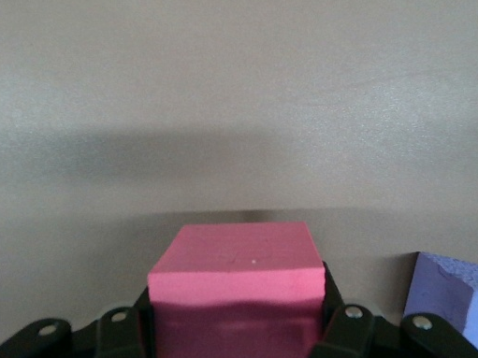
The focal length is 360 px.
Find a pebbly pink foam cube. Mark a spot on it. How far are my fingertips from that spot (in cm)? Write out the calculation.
Where the fingertips would meet: at (244, 275), depth ≈ 16.4 cm
Pebbly pink foam cube: at (236, 289), depth ≈ 11.8 cm
Forward = object depth - fingertip depth = 11.8 - 16.4 = -4.6 cm
Right of the fingertips ≈ 0.0 cm
Down from the fingertips ≈ -1.2 cm
Total distance = sqrt(forward^2 + right^2 + down^2) = sqrt((-4.6)^2 + 0.0^2 + (-1.2)^2) = 4.8 cm
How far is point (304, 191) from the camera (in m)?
0.222
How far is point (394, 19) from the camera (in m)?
0.221
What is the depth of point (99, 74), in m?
0.217
